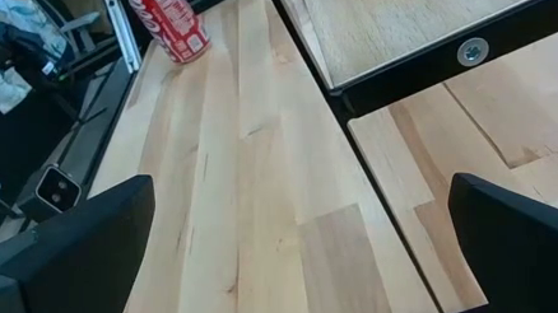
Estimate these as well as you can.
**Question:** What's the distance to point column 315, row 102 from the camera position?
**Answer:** about 38.0 cm

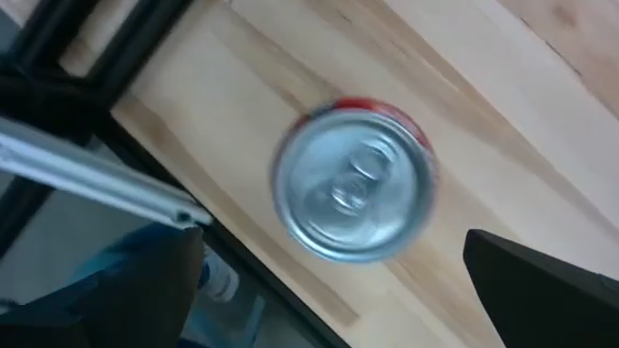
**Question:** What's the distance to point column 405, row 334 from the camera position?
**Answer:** about 27.0 cm

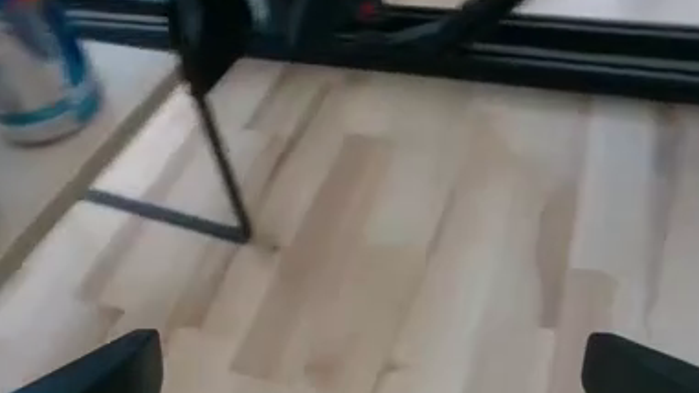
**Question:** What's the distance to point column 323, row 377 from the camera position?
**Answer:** about 34.3 cm

